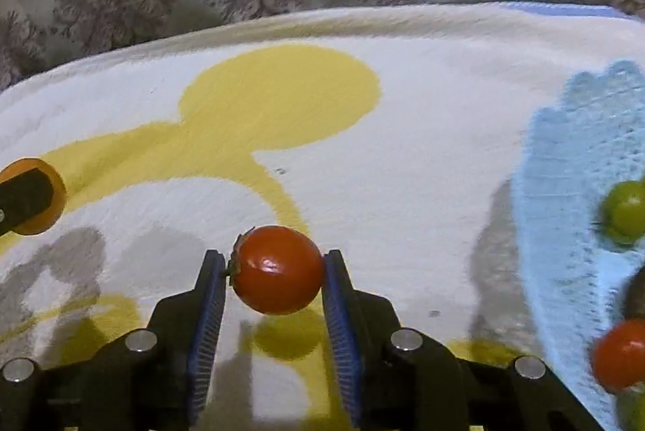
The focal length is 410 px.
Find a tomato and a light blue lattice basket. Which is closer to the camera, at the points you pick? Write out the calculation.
Tomato: at (275, 267), depth ~ 11.1 cm
Light blue lattice basket: at (617, 118), depth ~ 15.7 cm
Depths: 11.1 < 15.7
Closer to the camera: tomato
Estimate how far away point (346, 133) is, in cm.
24.7
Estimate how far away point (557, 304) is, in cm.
11.1
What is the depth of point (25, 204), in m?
0.148
